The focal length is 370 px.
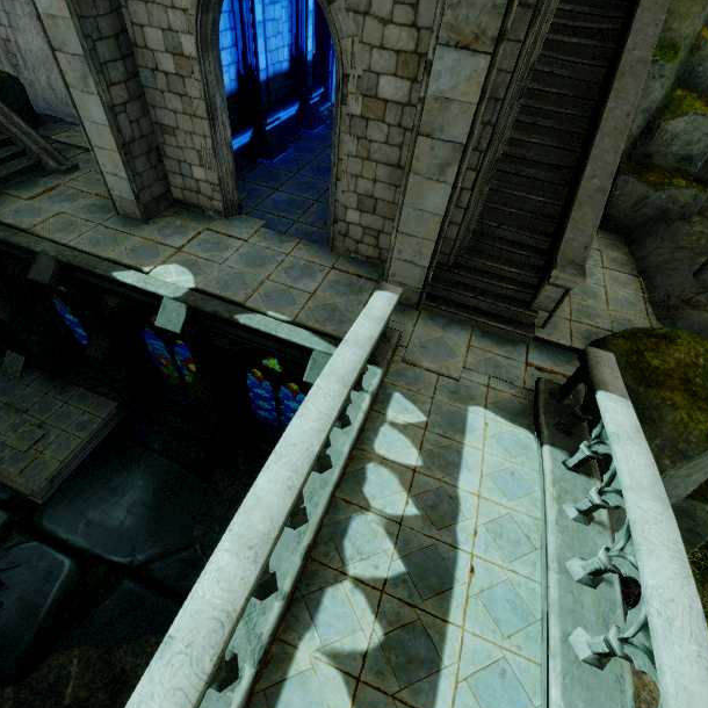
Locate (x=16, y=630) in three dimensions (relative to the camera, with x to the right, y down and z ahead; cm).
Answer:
(-787, 645, 867)

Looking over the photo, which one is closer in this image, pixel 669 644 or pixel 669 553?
pixel 669 644

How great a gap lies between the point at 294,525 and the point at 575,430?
430cm

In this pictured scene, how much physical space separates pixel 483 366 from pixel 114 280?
24.2 ft

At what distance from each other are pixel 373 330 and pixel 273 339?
2752 mm

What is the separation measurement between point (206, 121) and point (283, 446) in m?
7.33

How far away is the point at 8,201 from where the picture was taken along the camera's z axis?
8645 mm

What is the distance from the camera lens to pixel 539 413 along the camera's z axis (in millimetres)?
5769

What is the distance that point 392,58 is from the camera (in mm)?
5652

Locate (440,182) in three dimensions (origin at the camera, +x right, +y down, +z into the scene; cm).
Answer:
(132, -263, 567)

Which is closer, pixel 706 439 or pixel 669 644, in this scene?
pixel 669 644

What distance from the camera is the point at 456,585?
4033mm

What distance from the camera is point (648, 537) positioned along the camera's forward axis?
312cm

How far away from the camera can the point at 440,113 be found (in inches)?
198

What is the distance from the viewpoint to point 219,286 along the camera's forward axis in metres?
7.38

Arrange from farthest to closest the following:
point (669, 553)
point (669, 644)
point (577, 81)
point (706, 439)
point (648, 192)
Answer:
point (648, 192)
point (577, 81)
point (706, 439)
point (669, 553)
point (669, 644)

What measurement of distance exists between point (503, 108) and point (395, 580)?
6.38m

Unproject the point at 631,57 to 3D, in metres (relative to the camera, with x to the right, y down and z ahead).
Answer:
(4.98, -5.33, 6.64)

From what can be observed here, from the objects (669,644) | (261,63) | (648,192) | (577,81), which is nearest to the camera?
(669,644)

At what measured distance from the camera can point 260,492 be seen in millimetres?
2960

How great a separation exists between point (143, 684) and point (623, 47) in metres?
10.6

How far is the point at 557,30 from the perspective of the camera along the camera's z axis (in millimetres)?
7827

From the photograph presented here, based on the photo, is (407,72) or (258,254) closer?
(407,72)
